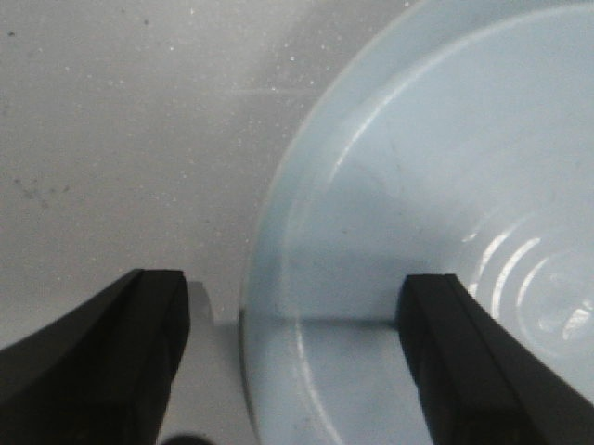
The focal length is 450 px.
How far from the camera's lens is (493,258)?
0.129 meters

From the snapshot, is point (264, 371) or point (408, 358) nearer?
point (408, 358)

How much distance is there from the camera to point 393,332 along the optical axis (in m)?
0.131

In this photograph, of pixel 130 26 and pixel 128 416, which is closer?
pixel 128 416

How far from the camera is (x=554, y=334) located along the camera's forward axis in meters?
0.132

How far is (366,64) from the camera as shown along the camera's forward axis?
0.122m

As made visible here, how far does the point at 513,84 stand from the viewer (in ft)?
0.397

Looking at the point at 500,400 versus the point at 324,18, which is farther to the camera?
the point at 324,18

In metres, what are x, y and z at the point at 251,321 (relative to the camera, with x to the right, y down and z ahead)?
(-0.014, 0.035, 0.132)

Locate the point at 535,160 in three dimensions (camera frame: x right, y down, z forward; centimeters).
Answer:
(6.5, -1.1, 12.4)

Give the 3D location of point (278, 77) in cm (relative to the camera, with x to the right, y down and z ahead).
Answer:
(-0.5, -3.4, 12.4)

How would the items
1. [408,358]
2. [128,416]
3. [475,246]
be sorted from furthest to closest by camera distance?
[475,246]
[408,358]
[128,416]

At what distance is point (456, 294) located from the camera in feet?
0.338

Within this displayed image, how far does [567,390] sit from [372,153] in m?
0.070

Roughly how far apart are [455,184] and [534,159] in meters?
0.022

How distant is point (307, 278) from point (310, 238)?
12 mm

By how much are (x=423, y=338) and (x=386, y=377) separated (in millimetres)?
45

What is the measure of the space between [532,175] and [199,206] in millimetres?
92

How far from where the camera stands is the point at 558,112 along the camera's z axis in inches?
4.81

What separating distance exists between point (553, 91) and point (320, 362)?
9.8 cm

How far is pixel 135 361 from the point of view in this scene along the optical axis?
0.258 feet

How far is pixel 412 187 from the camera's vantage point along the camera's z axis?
12.5cm

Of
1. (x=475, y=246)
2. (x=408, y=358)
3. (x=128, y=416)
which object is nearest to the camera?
(x=128, y=416)
